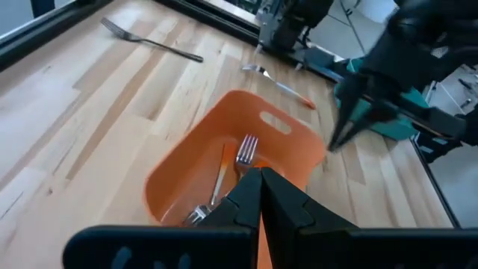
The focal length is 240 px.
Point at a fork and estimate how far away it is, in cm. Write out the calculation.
Location: (244, 156)
Endpoints: (239, 171), (253, 136)
Size in pixels = √((253 − 239)² + (171 − 136)²) = 38 px
Physical size ≈ 5.4 cm
Depth = focal length × physical size / size in pixels = 240 × 5.4 / 38 = 34.1 cm
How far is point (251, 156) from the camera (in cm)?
33.1
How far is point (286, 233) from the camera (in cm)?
6.7
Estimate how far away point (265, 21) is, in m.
0.627
